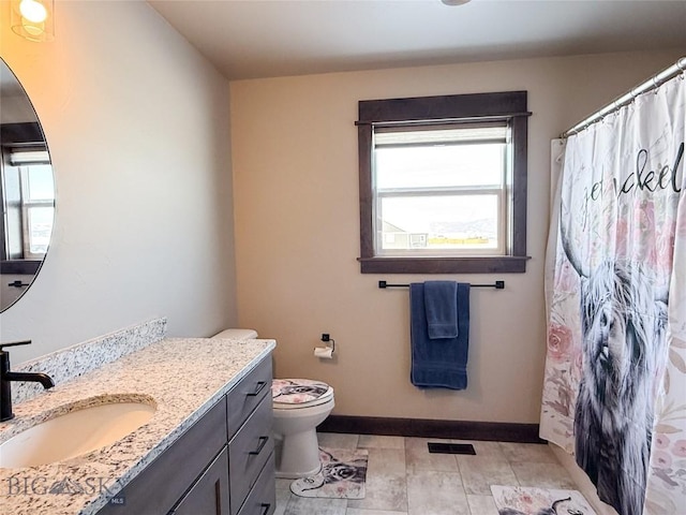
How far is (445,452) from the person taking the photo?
96.5 inches

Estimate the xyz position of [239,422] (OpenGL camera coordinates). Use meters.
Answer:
(-0.36, -0.57, -1.42)

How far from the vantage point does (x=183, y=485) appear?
3.42 feet

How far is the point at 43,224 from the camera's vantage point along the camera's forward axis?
1.30 meters

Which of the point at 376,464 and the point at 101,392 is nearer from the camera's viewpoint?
the point at 101,392

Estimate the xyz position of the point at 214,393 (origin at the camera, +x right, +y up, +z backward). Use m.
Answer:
(-0.37, -0.39, -1.19)

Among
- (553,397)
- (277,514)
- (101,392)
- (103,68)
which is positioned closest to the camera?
(101,392)

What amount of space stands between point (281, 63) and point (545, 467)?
109 inches

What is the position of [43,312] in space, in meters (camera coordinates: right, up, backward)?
(-0.95, -0.18, -1.30)

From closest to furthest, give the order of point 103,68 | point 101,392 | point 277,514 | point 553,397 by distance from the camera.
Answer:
point 101,392
point 103,68
point 277,514
point 553,397

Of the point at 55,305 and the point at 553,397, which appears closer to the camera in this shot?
the point at 55,305

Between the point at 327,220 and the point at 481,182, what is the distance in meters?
1.01

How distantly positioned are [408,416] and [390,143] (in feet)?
5.83

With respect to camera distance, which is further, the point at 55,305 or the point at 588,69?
the point at 588,69

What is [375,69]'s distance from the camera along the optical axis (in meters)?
2.55

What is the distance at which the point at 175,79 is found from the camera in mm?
2049

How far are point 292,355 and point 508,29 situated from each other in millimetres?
2268

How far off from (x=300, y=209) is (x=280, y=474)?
1.55m

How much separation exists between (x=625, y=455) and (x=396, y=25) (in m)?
2.16

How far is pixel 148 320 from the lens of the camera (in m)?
1.81

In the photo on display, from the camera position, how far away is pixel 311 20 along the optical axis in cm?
198

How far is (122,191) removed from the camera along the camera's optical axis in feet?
5.45

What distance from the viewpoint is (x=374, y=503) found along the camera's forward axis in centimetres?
198
